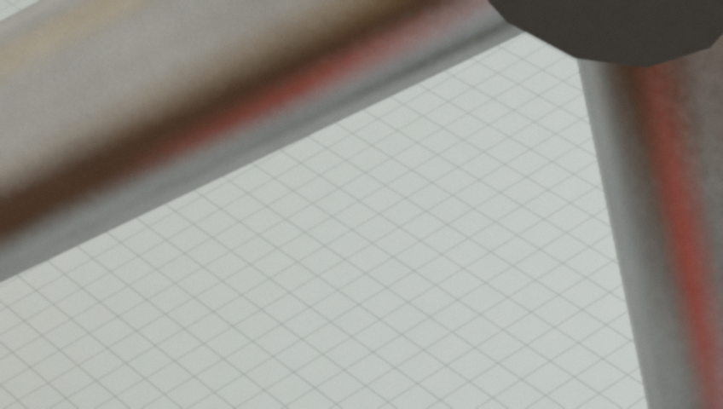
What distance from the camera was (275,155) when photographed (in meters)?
1.316

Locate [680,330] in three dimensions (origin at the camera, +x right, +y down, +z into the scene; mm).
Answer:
(102, 40, 829)

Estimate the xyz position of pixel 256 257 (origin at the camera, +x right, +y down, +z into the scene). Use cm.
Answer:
(-5.0, 2.6, 124.8)

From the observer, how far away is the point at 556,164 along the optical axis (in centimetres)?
126.7

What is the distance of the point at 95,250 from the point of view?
127.6 centimetres

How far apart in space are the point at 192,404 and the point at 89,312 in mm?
96

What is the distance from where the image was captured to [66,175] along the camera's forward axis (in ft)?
2.659

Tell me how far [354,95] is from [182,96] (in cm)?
5.2

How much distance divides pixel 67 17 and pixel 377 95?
10.0cm

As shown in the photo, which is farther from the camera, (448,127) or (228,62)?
(448,127)

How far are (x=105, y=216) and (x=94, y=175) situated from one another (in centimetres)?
2.2

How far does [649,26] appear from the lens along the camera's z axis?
0.739m

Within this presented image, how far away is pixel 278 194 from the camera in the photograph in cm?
128.7

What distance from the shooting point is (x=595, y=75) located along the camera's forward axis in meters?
0.790

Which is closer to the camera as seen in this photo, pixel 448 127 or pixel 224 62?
pixel 224 62

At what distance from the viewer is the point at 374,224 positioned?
125.3cm

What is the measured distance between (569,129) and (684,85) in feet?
1.705

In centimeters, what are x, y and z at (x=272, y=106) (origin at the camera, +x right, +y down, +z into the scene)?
(-2.7, -3.0, 79.0)

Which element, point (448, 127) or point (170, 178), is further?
point (448, 127)

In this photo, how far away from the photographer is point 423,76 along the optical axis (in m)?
0.792

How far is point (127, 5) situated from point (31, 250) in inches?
3.65
